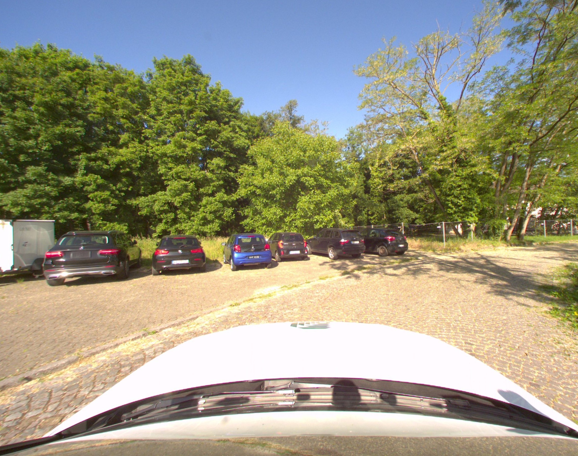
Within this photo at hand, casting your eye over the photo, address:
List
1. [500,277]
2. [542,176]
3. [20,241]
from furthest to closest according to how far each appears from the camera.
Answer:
[542,176] → [20,241] → [500,277]

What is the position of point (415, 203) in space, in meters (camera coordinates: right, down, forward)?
(18.86, -3.57, 34.52)

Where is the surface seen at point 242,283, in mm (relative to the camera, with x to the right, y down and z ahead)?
(-1366, 1653, 7465)

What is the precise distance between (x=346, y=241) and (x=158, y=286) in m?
8.44

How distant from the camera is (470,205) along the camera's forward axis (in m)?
17.0

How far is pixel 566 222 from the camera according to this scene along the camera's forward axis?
23073 millimetres

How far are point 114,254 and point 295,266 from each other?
20.4ft

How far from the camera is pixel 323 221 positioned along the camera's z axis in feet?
67.0

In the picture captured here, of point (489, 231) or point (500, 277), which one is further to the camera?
point (489, 231)

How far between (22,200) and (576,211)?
44.2 m

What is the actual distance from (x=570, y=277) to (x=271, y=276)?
9139 millimetres

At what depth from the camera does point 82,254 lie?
7547 millimetres

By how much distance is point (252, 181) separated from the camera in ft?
68.2

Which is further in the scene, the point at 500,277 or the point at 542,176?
the point at 542,176

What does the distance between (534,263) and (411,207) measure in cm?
3477

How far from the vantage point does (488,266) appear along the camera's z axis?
9.14 metres

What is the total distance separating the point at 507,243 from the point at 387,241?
12335mm

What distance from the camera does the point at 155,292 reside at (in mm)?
6644

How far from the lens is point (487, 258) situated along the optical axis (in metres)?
11.2

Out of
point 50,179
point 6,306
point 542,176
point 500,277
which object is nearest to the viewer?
point 6,306

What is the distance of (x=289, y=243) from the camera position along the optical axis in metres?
11.9

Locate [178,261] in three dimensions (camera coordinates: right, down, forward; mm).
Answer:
(-3823, 1162, 8790)

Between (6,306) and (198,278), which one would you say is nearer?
(6,306)
